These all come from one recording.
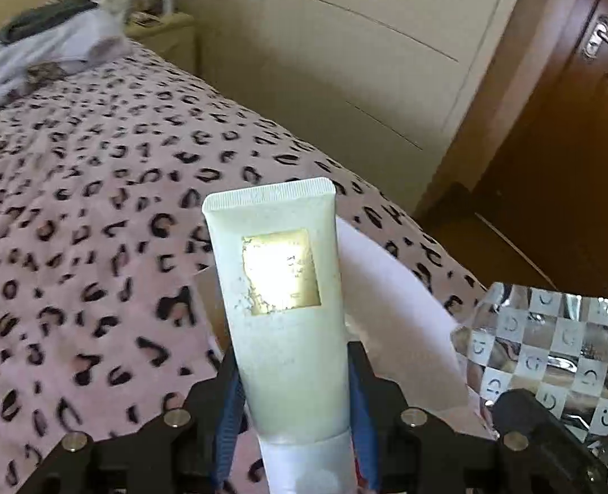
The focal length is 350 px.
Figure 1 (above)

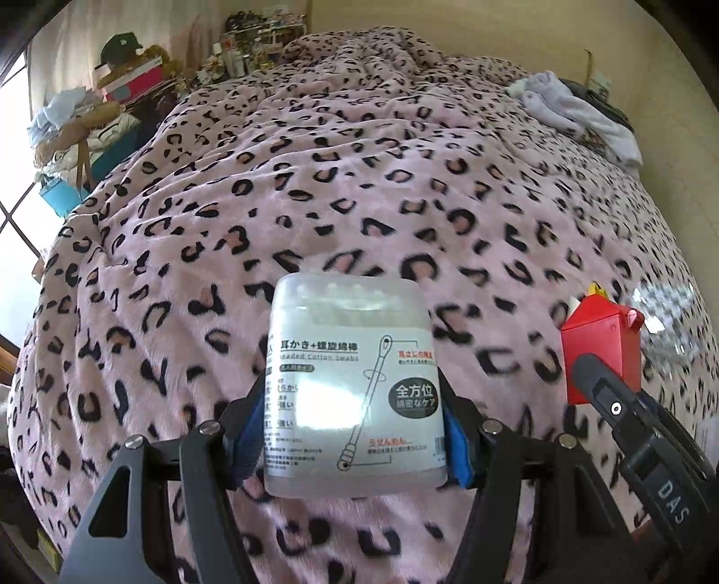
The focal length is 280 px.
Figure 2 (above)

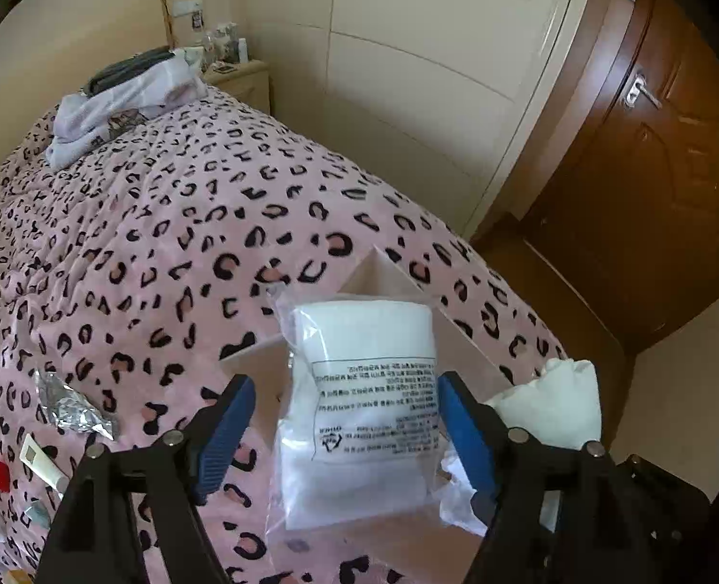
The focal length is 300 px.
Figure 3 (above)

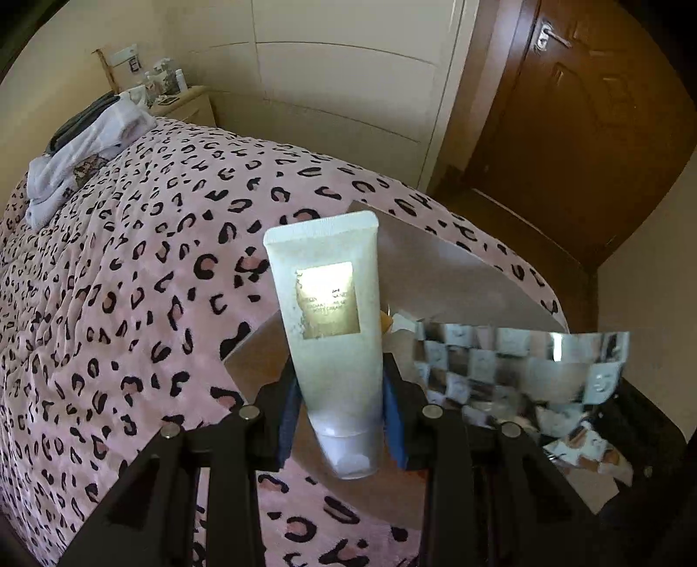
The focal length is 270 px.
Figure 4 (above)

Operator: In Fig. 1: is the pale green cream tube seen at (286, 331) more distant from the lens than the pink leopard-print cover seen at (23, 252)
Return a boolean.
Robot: False
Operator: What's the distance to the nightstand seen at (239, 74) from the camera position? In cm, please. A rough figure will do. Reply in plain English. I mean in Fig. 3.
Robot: Maybe 107 centimetres.
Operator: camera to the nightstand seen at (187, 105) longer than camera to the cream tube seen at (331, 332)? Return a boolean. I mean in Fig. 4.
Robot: True
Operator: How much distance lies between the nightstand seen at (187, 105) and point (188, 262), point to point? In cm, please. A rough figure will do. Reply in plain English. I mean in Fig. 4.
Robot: I'd say 133 centimetres.
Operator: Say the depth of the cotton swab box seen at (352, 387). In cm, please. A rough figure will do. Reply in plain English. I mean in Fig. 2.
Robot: About 8 centimetres from the camera.
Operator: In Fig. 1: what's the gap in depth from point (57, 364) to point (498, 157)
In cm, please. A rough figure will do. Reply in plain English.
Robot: Point (498, 157) sits 90 centimetres further back.
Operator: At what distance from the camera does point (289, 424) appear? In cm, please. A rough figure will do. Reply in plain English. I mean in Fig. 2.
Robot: 8 centimetres from the camera.
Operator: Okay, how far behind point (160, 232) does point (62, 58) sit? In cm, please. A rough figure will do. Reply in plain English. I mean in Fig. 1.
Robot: 24 centimetres.
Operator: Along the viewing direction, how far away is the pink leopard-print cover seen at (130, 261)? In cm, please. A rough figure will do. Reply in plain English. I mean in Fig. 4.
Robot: Maybe 31 centimetres.
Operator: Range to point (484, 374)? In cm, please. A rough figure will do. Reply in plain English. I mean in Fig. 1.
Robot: Maybe 12 centimetres.
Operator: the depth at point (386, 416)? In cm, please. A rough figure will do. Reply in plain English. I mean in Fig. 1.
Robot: 8 centimetres or so.
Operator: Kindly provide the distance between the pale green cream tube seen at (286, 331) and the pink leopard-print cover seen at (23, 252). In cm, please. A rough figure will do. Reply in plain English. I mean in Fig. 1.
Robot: 45 centimetres or so.
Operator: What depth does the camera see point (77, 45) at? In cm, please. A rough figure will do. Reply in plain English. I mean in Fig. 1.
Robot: I'd estimate 63 centimetres.
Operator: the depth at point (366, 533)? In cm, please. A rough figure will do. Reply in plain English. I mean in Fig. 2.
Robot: Close to 14 centimetres.
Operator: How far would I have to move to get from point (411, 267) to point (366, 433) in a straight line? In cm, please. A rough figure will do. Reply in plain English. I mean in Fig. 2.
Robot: 19 centimetres
